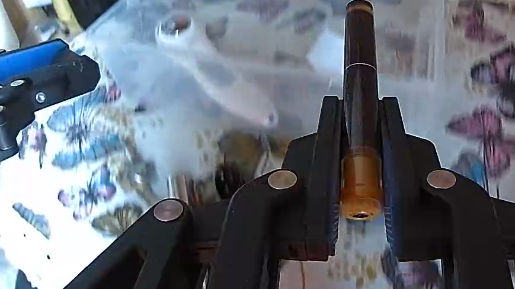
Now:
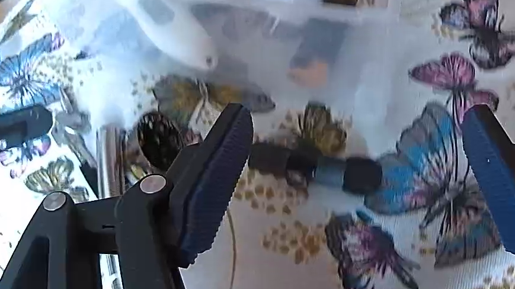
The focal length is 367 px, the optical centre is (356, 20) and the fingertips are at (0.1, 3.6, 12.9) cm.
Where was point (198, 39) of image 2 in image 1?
[259, 100]
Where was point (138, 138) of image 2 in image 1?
[214, 186]
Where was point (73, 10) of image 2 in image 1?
[126, 65]
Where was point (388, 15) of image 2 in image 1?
[428, 76]
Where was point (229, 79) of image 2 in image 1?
[288, 134]
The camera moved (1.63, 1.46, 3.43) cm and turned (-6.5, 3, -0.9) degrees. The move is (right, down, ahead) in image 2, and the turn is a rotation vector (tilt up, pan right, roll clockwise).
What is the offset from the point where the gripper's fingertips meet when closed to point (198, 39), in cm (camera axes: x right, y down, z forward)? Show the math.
Same point in image 1: (259, 100)
Lens distortion: too large to triangulate
Estimated depth ≈ 17.9 cm
Right of the camera ≈ -8.3 cm
Down from the camera ≈ 1.0 cm
Offset = (right, down, depth) - fingertips = (-8.3, 1.0, 17.9) - (0.1, 3.6, 12.9) = (-8.4, -2.6, 5.0) cm
Would the fingertips close on that exact spot? no
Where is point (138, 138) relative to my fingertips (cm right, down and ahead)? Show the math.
Same point in image 1: (214, 186)
Lens distortion: too large to triangulate
Estimated depth ≈ 15.1 cm
Right of the camera ≈ -10.7 cm
Down from the camera ≈ 5.8 cm
Offset = (right, down, depth) - fingertips = (-10.7, 5.8, 15.1) - (0.1, 3.6, 12.9) = (-10.8, 2.2, 2.2) cm
Would the fingertips close on that exact spot? no
